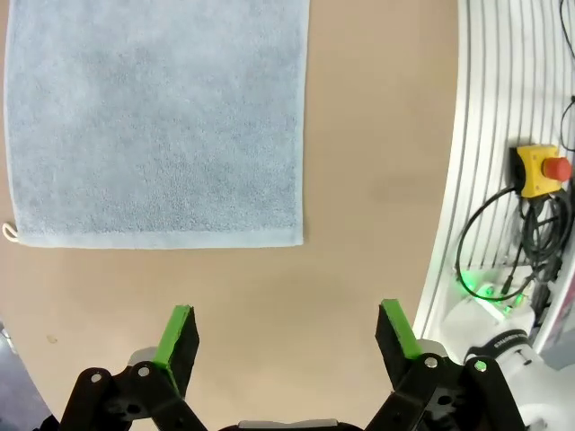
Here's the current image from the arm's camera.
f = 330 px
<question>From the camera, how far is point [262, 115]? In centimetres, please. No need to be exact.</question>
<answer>28 cm, roughly.</answer>
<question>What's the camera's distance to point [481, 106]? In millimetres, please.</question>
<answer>Roughly 420 mm from the viewpoint.</answer>
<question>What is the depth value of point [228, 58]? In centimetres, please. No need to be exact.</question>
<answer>It's about 26 cm away.</answer>
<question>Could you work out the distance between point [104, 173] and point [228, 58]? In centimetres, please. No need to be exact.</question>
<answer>It comes to 16 cm.</answer>
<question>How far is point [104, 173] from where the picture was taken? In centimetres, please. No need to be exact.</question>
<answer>It's about 29 cm away.</answer>
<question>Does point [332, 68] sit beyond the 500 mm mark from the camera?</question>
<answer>no</answer>
